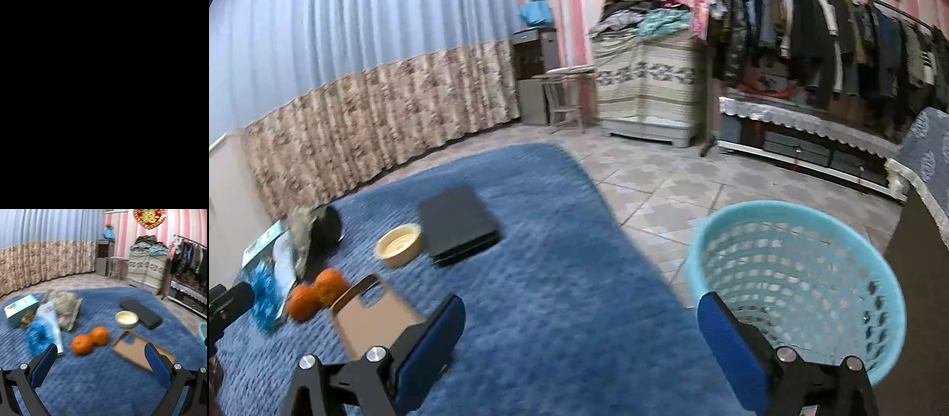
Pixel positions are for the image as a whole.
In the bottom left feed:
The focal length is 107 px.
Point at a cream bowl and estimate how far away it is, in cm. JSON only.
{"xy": [126, 318], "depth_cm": 30.9}
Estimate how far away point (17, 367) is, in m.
0.152
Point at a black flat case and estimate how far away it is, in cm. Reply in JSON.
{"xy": [142, 313], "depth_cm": 32.5}
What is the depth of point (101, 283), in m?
2.239
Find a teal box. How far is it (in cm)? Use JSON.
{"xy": [21, 309], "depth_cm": 24.3}
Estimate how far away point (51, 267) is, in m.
2.132
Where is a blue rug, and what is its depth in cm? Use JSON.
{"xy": [93, 386], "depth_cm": 15.4}
